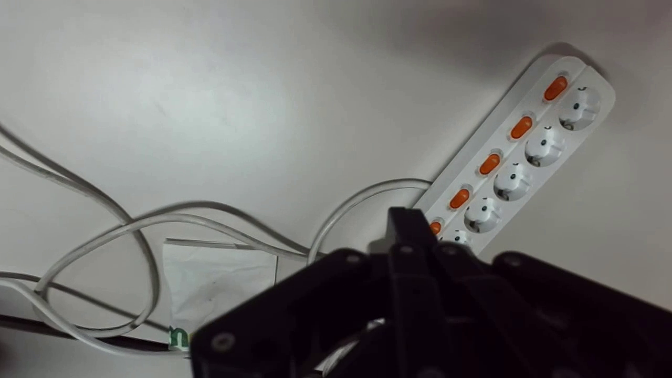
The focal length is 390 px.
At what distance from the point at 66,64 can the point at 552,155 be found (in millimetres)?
449

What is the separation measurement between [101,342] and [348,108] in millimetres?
373

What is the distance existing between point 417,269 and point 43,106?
39.3cm

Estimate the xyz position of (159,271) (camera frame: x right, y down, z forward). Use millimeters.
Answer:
(-205, 92, 443)

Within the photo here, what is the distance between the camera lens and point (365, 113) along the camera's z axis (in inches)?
14.76

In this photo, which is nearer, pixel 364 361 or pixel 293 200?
pixel 364 361

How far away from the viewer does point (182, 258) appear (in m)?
0.429

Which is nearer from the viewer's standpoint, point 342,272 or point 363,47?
point 342,272

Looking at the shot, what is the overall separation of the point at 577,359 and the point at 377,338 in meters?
0.040

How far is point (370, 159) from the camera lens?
15.59 inches

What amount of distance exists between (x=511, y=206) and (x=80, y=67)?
0.421 meters

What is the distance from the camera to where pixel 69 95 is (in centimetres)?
35.2

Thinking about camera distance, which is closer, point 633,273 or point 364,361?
point 364,361

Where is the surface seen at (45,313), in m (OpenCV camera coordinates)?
(-0.323, 0.136, 0.427)

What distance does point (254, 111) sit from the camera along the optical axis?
0.368 metres

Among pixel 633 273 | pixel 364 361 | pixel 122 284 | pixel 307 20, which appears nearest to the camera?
pixel 364 361

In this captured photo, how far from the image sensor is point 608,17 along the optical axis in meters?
0.350

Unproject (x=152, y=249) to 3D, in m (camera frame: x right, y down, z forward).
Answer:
(-0.207, 0.065, 0.430)

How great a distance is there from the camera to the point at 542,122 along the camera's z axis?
1.138 ft

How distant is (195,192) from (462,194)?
27.0 centimetres

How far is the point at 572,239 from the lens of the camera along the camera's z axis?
45.8 centimetres

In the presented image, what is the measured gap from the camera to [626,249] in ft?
1.546

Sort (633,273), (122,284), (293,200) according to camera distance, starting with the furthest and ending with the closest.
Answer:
(633,273), (122,284), (293,200)
